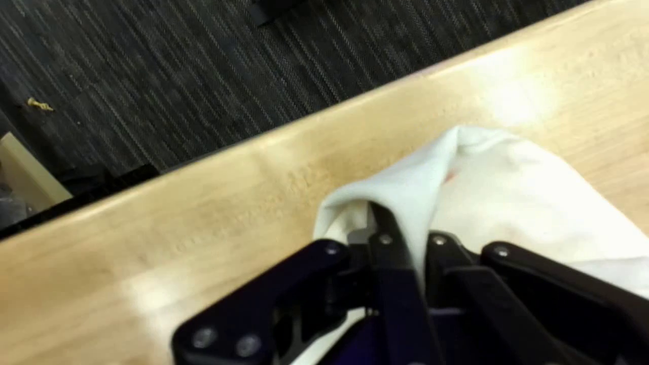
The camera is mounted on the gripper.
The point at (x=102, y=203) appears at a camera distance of 24cm.
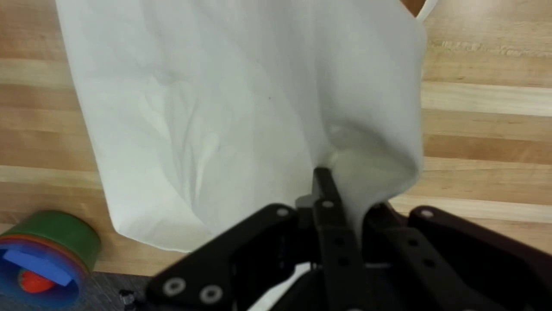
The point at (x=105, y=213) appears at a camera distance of 41cm.
